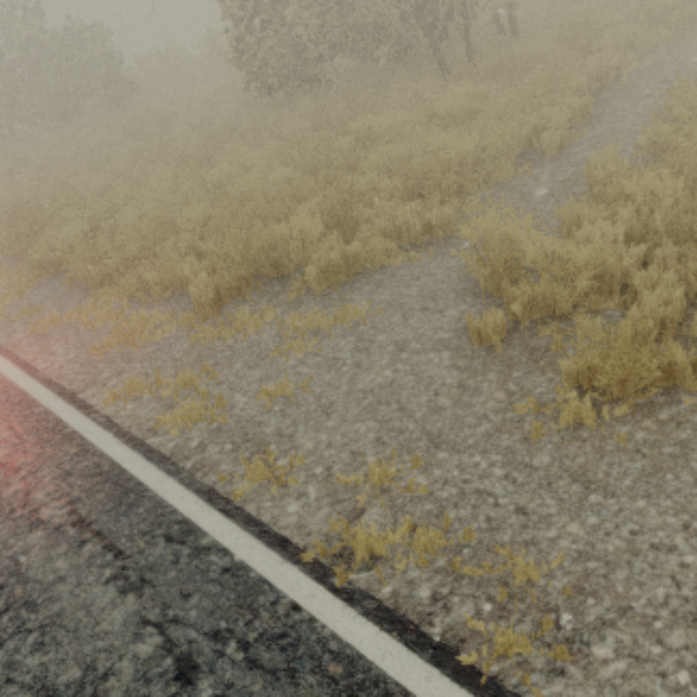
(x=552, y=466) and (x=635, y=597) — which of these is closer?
(x=635, y=597)

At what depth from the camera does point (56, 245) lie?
426 inches

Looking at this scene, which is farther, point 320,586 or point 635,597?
point 320,586

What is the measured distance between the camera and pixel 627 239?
6771mm

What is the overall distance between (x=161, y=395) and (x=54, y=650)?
3022 mm

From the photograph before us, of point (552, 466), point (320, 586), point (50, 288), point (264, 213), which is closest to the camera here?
point (320, 586)

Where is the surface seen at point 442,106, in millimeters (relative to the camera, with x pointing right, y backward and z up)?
(1415, -11548, 3752)

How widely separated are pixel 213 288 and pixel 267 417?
2.58 meters

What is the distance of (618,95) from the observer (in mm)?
11316

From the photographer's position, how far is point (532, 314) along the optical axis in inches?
231

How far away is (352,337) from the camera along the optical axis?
6.36m

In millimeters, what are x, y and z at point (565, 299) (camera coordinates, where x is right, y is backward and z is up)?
(1680, -5725, 356)

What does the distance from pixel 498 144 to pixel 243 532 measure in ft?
22.7

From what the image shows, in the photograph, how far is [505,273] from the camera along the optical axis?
246 inches

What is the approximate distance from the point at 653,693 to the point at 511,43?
1412 centimetres

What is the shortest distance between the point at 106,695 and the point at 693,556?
302cm

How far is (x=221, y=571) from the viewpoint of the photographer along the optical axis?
12.7 ft

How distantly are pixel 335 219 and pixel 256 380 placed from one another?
341cm

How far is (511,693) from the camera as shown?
2.98 m

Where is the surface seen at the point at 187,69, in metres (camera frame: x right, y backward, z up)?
(-6.59, -28.37, 11.05)

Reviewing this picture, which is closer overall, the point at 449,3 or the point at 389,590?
the point at 389,590

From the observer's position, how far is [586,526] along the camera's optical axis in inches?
150

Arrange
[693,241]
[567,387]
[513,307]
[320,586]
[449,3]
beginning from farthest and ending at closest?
[449,3]
[693,241]
[513,307]
[567,387]
[320,586]
